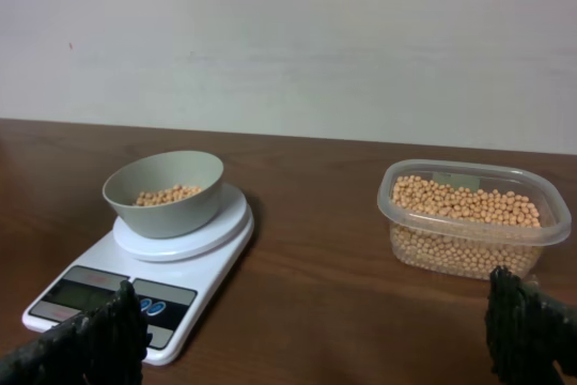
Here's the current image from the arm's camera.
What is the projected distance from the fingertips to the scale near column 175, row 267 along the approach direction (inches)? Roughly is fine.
8 in

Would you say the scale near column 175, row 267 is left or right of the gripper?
Left

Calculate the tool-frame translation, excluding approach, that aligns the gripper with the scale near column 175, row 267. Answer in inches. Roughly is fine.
Left by 5 in, down by 5 in

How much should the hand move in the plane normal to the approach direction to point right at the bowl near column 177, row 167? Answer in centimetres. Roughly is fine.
Left by 15 cm, down by 7 cm

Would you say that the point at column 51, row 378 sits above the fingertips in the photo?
No

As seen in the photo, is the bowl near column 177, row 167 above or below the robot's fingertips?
Above

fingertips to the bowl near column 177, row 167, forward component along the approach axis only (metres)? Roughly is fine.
0.31 m

